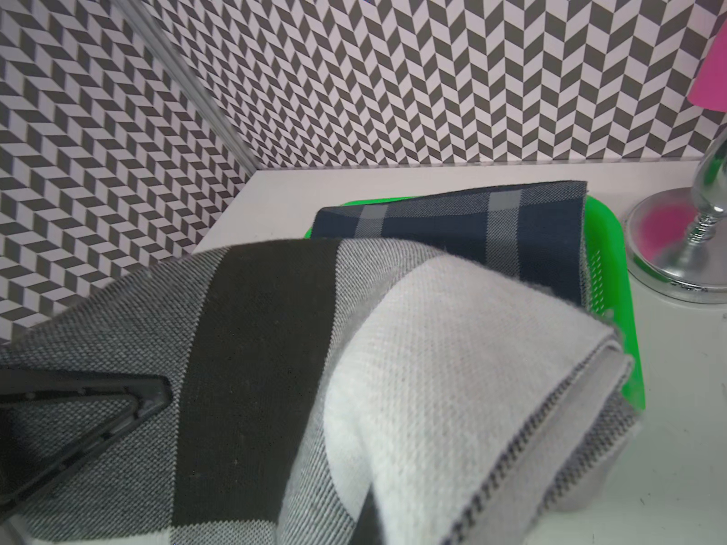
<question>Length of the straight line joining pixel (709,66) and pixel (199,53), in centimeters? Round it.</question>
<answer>Around 78 cm</answer>
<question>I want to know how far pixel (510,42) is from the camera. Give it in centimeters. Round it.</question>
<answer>Around 40 cm</answer>
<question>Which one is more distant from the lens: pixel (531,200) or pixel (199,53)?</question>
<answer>Pixel (199,53)</answer>
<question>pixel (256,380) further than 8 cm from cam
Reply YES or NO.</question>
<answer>YES</answer>
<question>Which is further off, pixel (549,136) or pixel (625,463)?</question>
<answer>Pixel (549,136)</answer>
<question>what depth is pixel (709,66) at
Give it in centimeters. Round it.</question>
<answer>Around 28 cm</answer>
